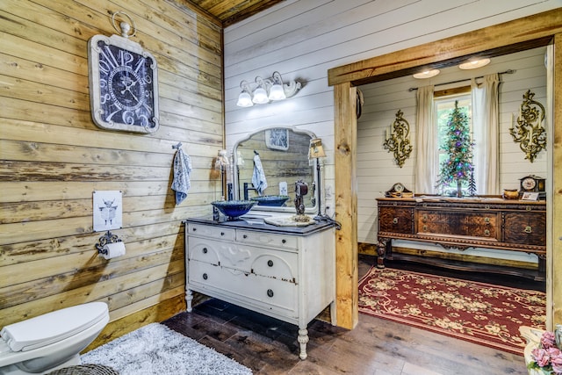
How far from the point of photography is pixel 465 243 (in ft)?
10.5

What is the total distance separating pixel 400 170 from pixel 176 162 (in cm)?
314

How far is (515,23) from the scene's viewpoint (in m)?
1.68

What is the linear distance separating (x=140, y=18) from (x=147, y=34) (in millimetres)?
121

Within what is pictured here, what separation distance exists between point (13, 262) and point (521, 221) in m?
4.36

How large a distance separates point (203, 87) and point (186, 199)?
1176 mm

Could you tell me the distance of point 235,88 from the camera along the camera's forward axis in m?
2.99

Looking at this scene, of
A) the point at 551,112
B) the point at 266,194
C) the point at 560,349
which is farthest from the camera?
the point at 266,194

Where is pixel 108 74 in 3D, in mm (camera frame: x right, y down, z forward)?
(-1306, -858, 2096)

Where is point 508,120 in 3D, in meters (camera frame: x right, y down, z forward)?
(2.79, -0.82, 3.38)

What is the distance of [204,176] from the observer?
2.90 m

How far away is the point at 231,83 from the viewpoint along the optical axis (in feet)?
9.94

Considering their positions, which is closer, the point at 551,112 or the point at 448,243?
the point at 551,112

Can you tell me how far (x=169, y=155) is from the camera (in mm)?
2553

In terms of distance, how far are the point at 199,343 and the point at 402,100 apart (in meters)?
3.95

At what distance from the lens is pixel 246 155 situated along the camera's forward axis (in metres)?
2.95

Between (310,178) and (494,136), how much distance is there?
8.56ft

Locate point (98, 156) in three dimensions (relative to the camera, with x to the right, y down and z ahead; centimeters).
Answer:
(-137, -23, 208)

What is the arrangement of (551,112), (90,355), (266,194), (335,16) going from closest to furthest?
1. (551,112)
2. (90,355)
3. (335,16)
4. (266,194)

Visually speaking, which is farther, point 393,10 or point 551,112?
point 393,10

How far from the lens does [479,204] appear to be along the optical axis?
3.11 m

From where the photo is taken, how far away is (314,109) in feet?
8.00

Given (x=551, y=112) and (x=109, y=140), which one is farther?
(x=109, y=140)
